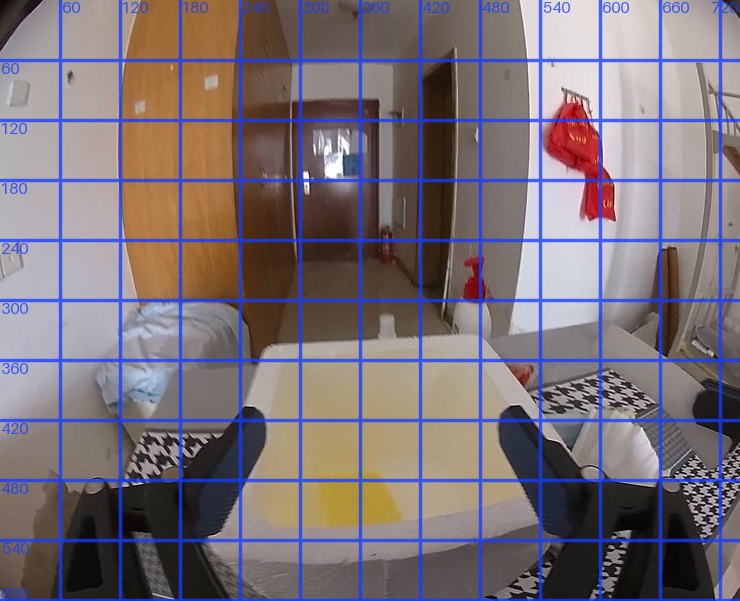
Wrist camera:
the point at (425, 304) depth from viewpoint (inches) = 103
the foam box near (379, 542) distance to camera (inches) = 4
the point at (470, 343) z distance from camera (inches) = 9
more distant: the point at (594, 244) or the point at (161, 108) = point at (594, 244)
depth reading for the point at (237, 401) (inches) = 16
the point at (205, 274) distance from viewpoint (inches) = 49
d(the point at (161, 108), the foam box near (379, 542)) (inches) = 61
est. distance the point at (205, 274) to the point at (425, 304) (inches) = 72
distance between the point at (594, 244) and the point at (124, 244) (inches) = 93
